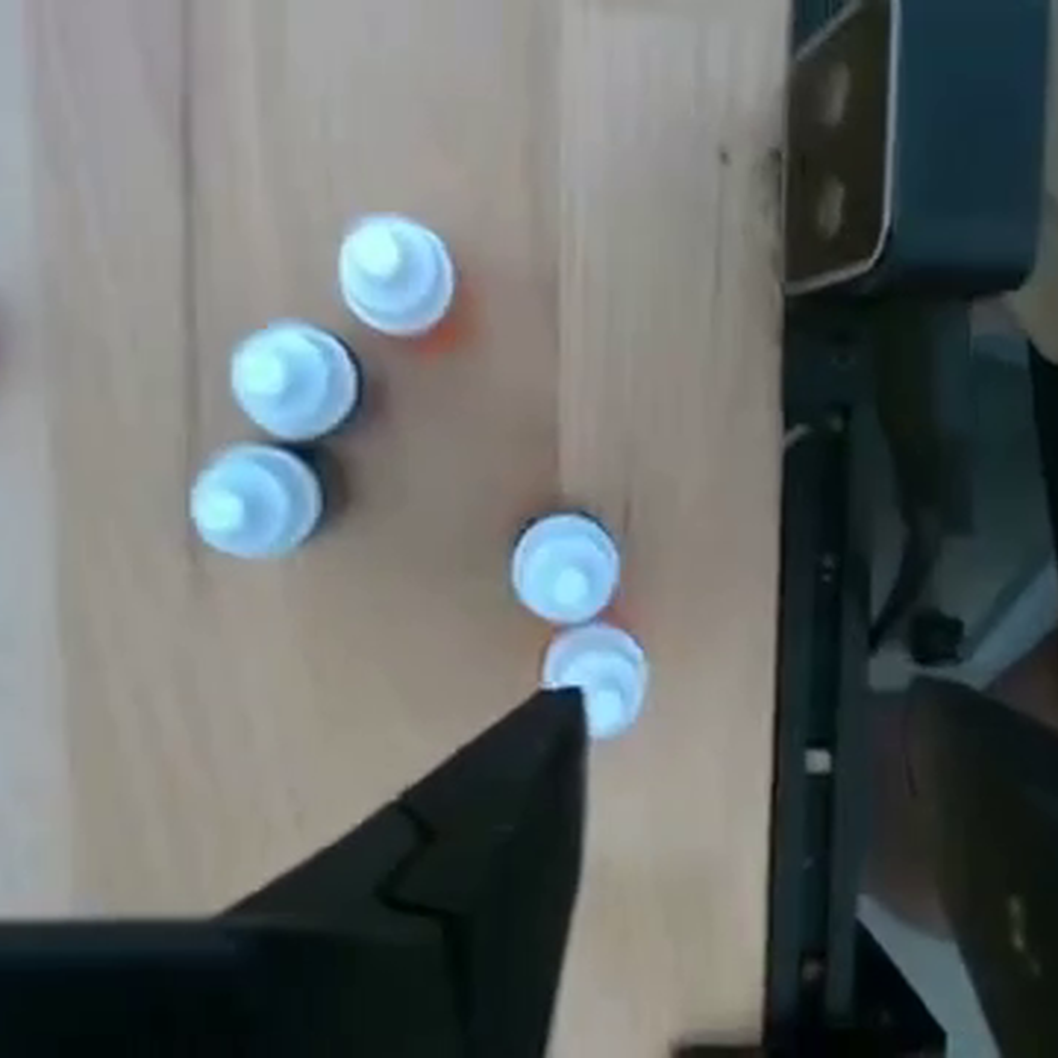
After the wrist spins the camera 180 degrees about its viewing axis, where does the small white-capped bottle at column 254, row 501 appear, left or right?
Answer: Right.
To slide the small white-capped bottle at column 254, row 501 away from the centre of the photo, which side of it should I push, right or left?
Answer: Right.
